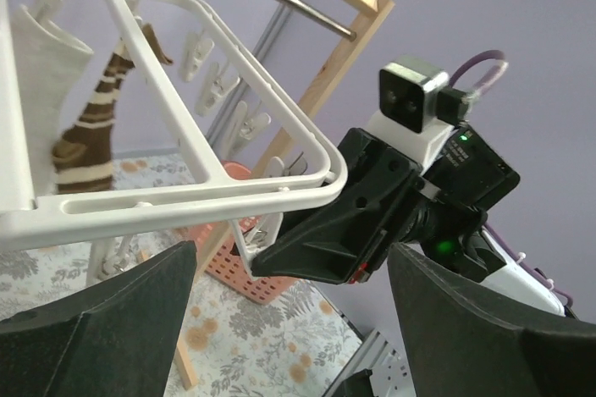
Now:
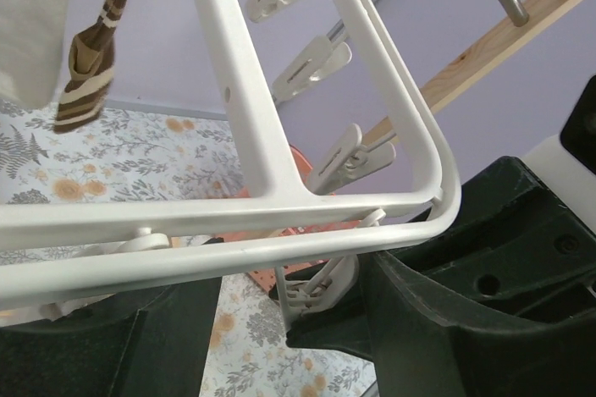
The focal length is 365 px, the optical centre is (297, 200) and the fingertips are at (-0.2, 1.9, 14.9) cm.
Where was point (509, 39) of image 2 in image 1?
[348, 51]
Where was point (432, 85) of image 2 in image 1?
[309, 92]
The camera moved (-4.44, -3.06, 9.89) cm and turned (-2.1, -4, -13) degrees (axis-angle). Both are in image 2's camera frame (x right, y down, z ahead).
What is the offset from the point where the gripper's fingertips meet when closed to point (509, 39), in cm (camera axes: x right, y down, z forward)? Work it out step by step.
In image 1: (348, 51)
Lens distortion: small
Without the rotation = (348, 51) rotated by (2.1, 4, 13) degrees = (410, 52)
Disparity in x = 410 - 509 = -99 px
Pixels from centre = 410 - 297 = 113 px
Depth = (focal length * move right - pixels from centre * move ahead) / disparity = (365 * (-4.44) - 113 * 9.89) / (-99) = (-1620.6 - 1117.57) / (-99) = -2738.17 / (-99) = 27.7 cm
Right of the camera ~ 16.3 cm
Down from the camera ~ -12.4 cm
From the fingertips = (right, down, depth) - fingertips = (16.3, -12.4, 27.7) - (-0.2, 1.9, 14.9) = (16.5, -14.3, 12.8) cm
Between the fingers? no
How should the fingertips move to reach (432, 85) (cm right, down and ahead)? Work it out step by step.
In image 1: (309, 92)
Lens distortion: small
Without the rotation = (309, 92) rotated by (2.1, 4, 13) degrees = (361, 85)
Disparity in x = 361 - 432 = -71 px
Pixels from centre = 361 - 297 = 64 px
Depth = (focal length * move right - pixels from centre * move ahead) / disparity = (365 * (-4.44) - 64 * 9.89) / (-71) = (-1620.6 - 632.96) / (-71) = -2253.56 / (-71) = 31.7 cm
Right of the camera = (x - centre x) * depth / focal length = (432 - 297) * 31.7 / 365 = 11.7 cm
Down from the camera = (y - centre y) * depth / focal length = (85 - 200) * 31.7 / 365 = -10.0 cm
From the fingertips = (right, down, depth) - fingertips = (11.7, -10.0, 31.7) - (-0.2, 1.9, 14.9) = (11.9, -11.9, 16.8) cm
Between the fingers? no
